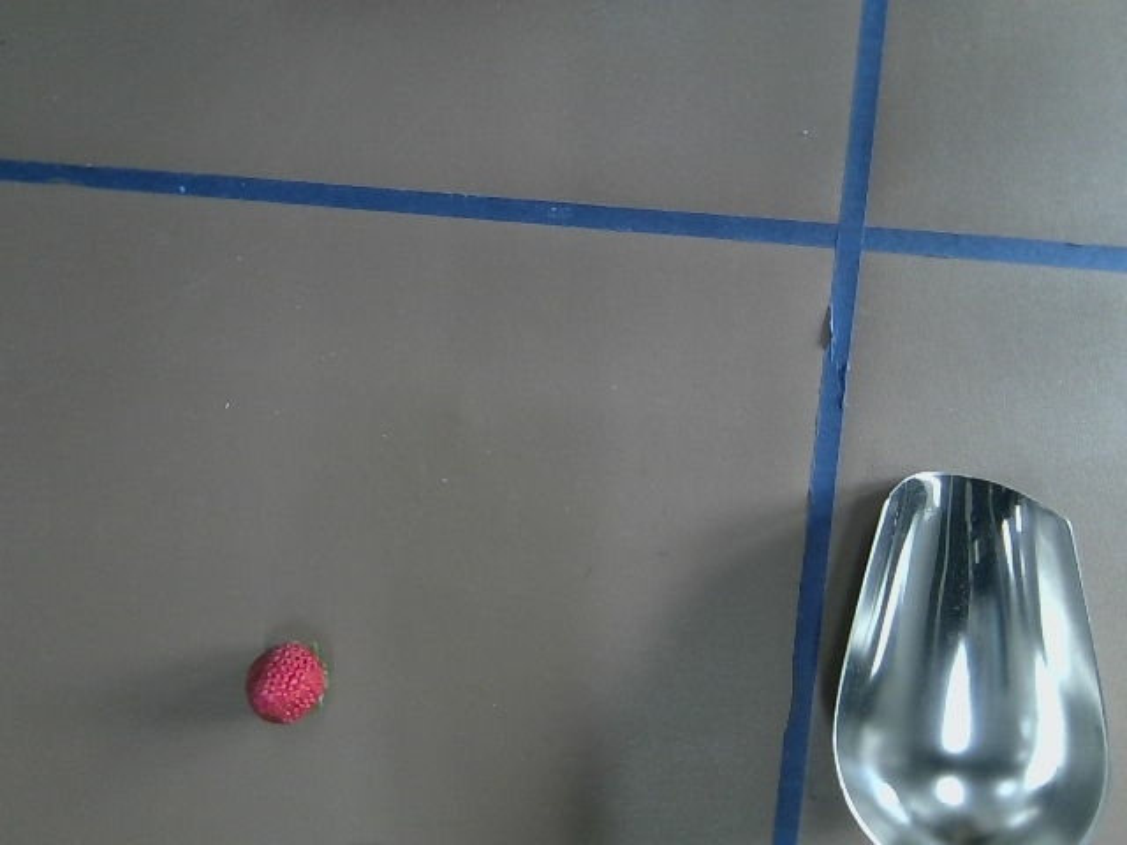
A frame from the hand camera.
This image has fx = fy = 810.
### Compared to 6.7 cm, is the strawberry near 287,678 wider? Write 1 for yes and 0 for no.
0

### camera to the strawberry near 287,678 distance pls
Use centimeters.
~32.7 cm

